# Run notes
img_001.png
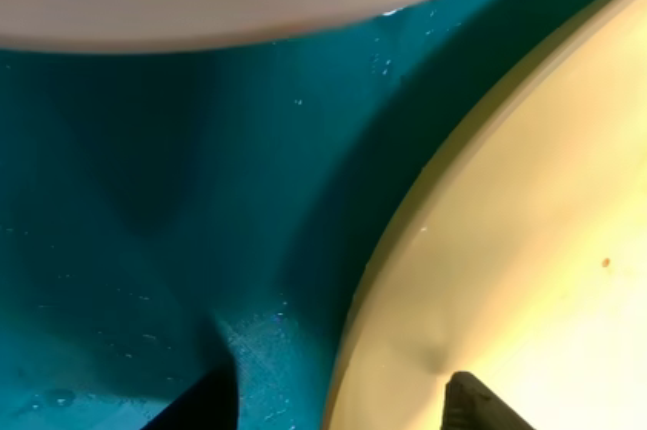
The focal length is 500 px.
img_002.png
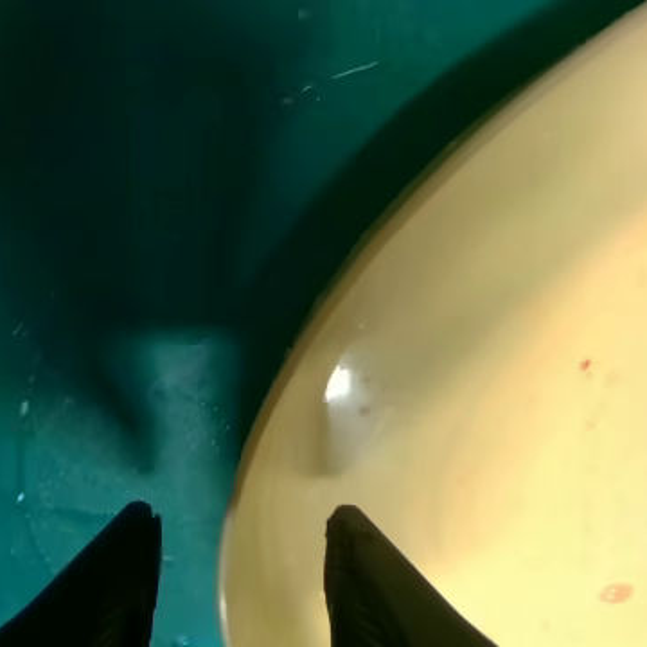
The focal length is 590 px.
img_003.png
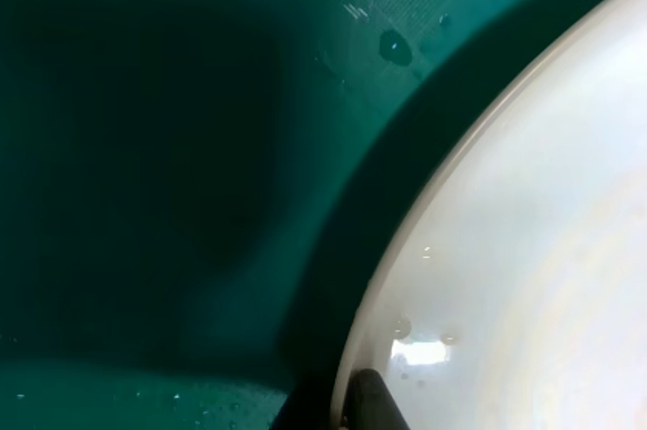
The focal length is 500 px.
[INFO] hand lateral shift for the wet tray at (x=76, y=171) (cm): left: 4.2
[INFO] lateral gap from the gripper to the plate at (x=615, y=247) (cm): right: 5.4
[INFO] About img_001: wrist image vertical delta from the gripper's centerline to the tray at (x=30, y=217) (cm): up: 3.9
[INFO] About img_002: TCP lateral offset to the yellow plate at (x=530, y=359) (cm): right: 5.1
